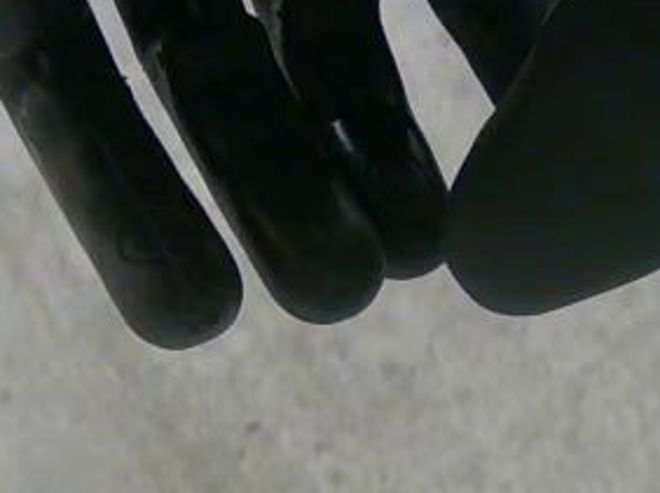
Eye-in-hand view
the spot at pixel (x=401, y=283) depth from viewpoint = 82.4 cm.
real distance the spot at pixel (x=609, y=407) to the spot at pixel (x=513, y=461) = 11.2 cm.
spatial distance the spot at pixel (x=401, y=283) to the spot at pixel (x=104, y=461) = 29.3 cm.
depth reading for the spot at pixel (x=361, y=414) = 76.8 cm.
the spot at pixel (x=104, y=461) range from camera = 71.1 cm.
the spot at pixel (x=513, y=461) z-depth = 77.9 cm.
